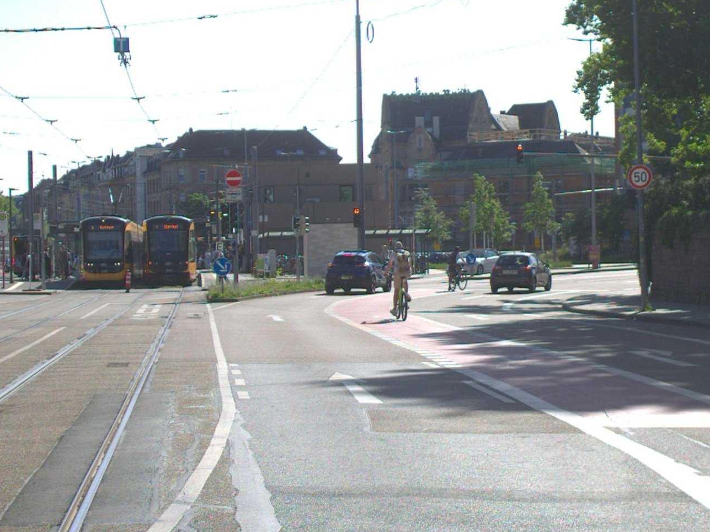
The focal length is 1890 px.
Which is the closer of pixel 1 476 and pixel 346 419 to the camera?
pixel 1 476

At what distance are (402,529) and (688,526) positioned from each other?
1.62m

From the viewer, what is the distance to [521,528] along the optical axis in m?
10.6

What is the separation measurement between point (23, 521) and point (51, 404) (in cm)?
866

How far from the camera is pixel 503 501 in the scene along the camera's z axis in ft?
38.7

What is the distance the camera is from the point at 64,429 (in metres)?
16.6

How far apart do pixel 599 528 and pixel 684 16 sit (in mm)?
41466

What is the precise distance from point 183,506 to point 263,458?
2782 millimetres

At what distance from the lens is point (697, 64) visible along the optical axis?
5086 cm

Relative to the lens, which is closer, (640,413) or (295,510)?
(295,510)

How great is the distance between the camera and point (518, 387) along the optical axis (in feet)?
68.7

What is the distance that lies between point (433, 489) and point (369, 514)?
3.91 feet

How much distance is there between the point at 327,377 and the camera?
886 inches

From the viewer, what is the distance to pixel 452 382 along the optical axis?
21624 mm

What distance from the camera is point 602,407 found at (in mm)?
18625

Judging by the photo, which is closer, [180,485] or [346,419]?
[180,485]

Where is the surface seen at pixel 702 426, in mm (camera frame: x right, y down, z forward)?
(3065, 1414, 16681)

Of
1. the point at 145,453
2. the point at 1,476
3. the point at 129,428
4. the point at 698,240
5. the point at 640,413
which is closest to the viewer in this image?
the point at 1,476

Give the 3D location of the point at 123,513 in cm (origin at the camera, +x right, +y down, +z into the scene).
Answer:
(-136, 144, 1106)

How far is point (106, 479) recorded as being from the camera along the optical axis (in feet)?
42.2

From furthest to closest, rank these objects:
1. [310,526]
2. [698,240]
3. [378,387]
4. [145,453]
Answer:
[698,240] → [378,387] → [145,453] → [310,526]

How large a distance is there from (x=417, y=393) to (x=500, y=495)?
7.94 m

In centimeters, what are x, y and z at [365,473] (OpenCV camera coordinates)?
(7, 141, 1289)
